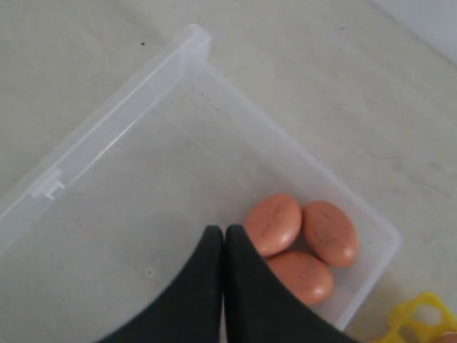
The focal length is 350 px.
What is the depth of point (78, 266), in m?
0.30
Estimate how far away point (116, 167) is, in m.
0.32
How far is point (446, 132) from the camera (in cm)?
37.7
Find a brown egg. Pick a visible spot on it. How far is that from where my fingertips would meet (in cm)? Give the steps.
Where the fingertips would meet: at (225, 250), depth: about 12.0 cm
Brown egg: at (330, 234), depth: about 28.7 cm
Forward = object depth - fingertip depth = 28.7 - 12.0 = 16.7 cm
Right of the fingertips: about 8.5 cm
Down from the fingertips: about 3.1 cm
Straight-line distance = sqrt(forward^2 + right^2 + down^2) = sqrt(16.7^2 + 8.5^2 + 3.1^2) = 19.0 cm
